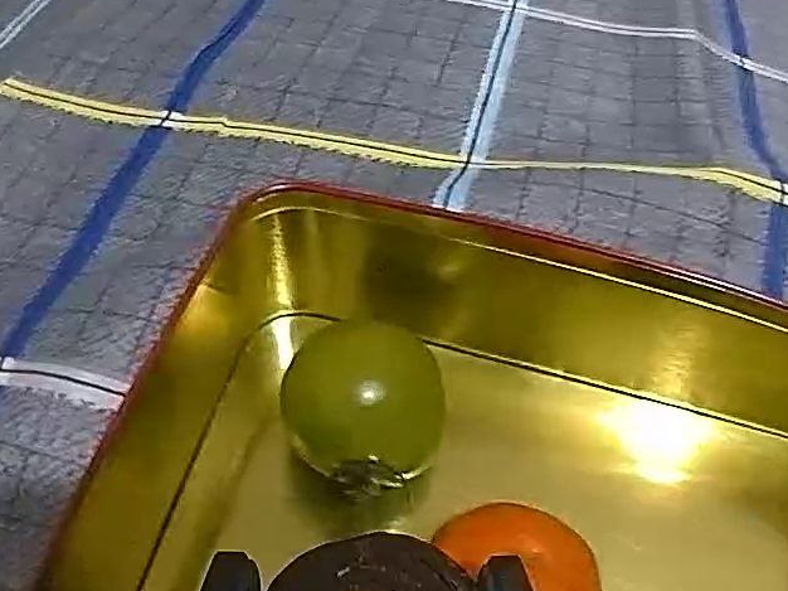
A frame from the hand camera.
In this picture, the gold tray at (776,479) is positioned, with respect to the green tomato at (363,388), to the right.
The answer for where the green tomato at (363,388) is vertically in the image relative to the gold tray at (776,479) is up.
